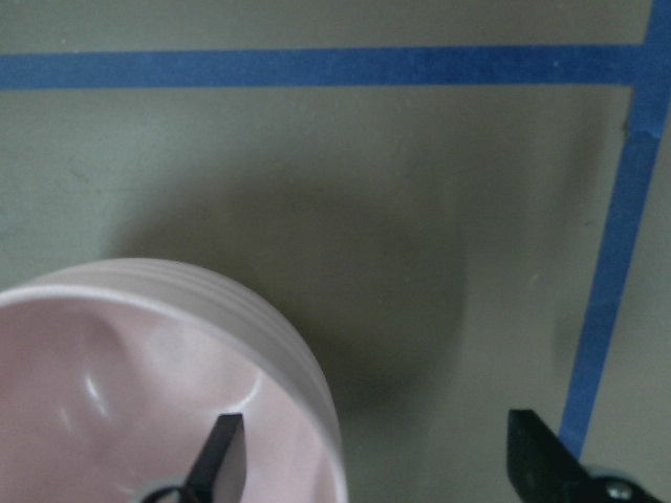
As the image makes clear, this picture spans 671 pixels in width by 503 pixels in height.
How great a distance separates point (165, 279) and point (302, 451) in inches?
2.88

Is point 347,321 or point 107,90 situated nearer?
point 107,90

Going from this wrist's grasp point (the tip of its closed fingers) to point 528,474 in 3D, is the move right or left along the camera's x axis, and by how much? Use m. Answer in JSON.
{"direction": "right", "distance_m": 0.035}

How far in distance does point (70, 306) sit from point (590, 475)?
0.157m

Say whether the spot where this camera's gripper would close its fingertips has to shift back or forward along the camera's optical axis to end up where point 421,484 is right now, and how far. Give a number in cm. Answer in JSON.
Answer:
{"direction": "forward", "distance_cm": 3.8}

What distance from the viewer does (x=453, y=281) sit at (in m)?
0.160

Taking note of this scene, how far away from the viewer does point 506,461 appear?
13.5cm

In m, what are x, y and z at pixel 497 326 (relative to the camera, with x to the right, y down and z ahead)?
(0.054, 0.025, 0.165)

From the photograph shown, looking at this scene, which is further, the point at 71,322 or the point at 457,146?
the point at 71,322

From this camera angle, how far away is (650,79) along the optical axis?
0.130 metres

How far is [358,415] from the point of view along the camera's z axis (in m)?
0.186

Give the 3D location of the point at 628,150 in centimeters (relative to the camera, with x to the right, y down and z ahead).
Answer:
(8.3, -2.9, 13.8)

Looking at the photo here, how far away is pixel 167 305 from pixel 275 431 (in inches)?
3.03

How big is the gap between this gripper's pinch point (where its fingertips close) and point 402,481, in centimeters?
5.4

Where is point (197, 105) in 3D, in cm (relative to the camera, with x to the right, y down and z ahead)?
(-4.2, -4.4, 14.5)

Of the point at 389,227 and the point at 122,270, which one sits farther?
the point at 389,227

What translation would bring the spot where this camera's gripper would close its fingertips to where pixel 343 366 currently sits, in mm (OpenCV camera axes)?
(-10, -17, 17)

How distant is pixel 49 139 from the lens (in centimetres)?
15.4

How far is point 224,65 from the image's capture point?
0.140 meters

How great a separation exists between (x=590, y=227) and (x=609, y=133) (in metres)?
0.028

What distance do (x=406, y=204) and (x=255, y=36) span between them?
6.5 cm

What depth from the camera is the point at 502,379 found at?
17.4 centimetres

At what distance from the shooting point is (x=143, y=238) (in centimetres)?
16.5

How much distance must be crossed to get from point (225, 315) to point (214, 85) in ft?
0.222

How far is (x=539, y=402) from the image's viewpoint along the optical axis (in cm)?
17.6
